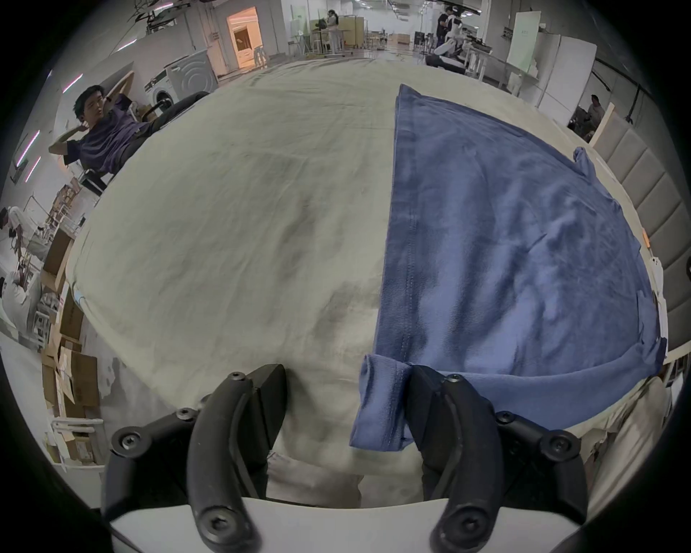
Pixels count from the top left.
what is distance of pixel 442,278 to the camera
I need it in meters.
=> It's about 0.152 m away.
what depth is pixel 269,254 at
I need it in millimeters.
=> The depth is 134 mm.
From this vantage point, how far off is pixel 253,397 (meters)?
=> Depth: 0.083 m.
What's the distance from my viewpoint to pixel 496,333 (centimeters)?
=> Maybe 13.6 cm.
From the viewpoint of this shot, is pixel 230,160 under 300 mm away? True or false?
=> True
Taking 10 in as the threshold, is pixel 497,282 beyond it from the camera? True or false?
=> False
